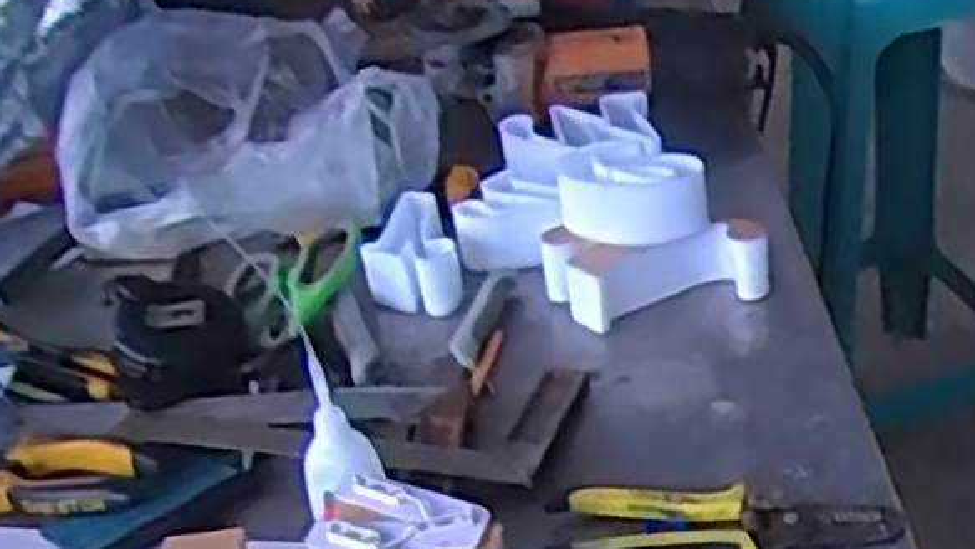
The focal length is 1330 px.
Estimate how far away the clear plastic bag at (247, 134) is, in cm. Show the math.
Opposite edges: (55, 151), (435, 90)
Physical size ≈ 26.6 cm
Apparent size = √((435 − 55)² + (151 − 90)²) = 385 px
Depth = focal length × physical size ÷ apparent size = 1330 × 26.6 ÷ 385 = 91.9 cm
